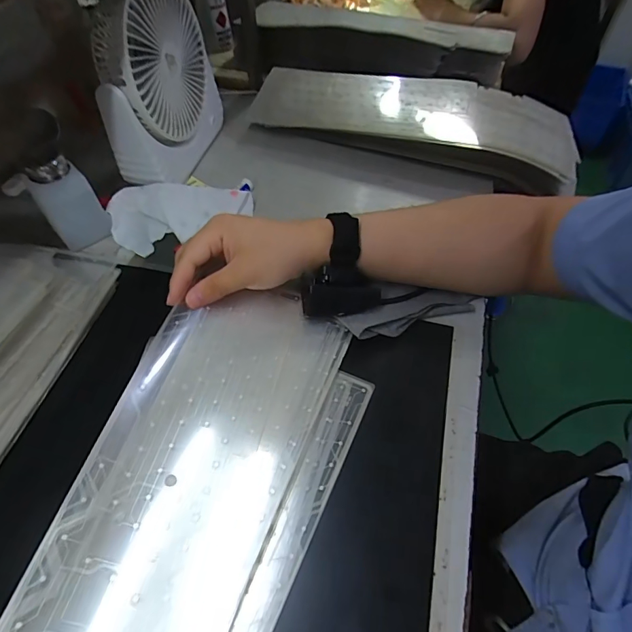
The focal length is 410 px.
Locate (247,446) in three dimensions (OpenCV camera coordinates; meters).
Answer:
(-0.053, 0.101, 0.319)

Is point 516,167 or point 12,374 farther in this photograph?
point 516,167

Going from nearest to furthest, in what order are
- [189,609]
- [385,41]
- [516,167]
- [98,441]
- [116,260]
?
[189,609]
[98,441]
[116,260]
[516,167]
[385,41]

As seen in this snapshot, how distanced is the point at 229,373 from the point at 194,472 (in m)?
0.083

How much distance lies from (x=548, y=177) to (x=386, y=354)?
1.091 feet

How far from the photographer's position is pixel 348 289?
38.1 centimetres

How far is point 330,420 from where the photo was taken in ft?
1.128

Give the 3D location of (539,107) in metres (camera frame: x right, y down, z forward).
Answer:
(0.318, -0.297, 0.588)

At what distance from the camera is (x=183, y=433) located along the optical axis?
12.67 inches

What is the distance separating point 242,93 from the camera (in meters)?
0.705

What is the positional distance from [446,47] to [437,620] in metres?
0.747

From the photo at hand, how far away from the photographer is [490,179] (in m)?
0.530

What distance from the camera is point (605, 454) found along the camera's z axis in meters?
0.531

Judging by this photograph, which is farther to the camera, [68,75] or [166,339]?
[68,75]

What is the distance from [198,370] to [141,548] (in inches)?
5.20

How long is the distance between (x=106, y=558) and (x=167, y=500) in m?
0.048

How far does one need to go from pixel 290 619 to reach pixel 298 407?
0.141 metres

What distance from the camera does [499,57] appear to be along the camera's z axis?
0.655 metres

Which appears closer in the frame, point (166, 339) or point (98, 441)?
point (98, 441)

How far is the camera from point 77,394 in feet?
1.432

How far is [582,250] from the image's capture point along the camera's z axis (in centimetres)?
33.1

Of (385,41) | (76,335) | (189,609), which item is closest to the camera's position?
(189,609)

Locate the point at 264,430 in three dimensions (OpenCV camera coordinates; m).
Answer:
(-0.041, 0.091, 0.327)
